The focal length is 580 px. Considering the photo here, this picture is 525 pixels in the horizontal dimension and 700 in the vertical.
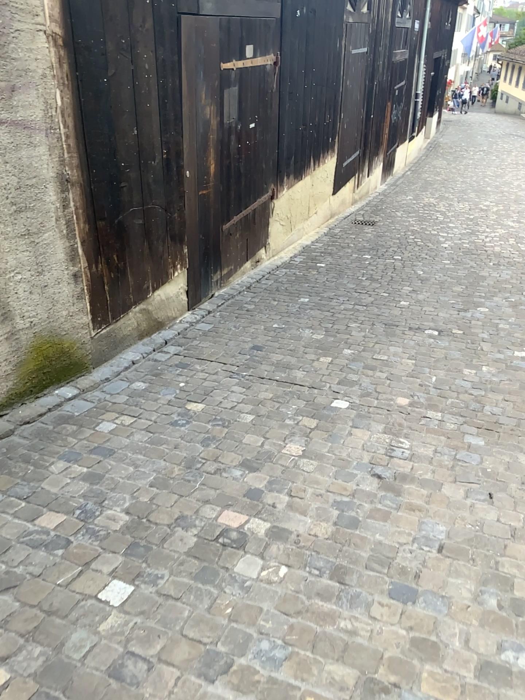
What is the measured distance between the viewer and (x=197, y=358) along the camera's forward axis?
12.9 ft

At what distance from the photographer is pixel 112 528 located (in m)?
2.23

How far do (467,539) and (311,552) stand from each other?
609 mm

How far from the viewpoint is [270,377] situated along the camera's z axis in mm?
3652

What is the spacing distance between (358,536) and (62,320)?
197 centimetres

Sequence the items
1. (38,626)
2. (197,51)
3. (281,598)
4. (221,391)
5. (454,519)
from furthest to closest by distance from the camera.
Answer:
(197,51), (221,391), (454,519), (281,598), (38,626)

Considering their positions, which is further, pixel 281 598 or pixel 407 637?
pixel 281 598

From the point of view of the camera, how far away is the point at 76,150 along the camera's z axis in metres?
3.06

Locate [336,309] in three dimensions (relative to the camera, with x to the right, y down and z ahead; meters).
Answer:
(0.63, -0.28, 4.94)

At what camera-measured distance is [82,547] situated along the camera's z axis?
2117mm

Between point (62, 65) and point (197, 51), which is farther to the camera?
point (197, 51)

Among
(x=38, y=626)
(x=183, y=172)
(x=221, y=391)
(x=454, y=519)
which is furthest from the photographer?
(x=183, y=172)

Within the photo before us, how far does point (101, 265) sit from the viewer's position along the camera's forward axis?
11.3ft

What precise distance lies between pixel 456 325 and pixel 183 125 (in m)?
2.59

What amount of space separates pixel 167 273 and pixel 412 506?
8.68 ft

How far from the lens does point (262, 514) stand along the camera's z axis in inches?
92.7

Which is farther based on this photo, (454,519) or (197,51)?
(197,51)

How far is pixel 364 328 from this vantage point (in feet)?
14.9

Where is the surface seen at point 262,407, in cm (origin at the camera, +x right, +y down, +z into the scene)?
(1, 36, 326)

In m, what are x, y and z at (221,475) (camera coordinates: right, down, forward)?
(-0.18, 0.60, 2.61)

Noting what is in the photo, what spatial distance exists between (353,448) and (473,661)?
1.23m

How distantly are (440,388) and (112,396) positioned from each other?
1960 mm

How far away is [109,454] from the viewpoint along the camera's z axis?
2748 millimetres
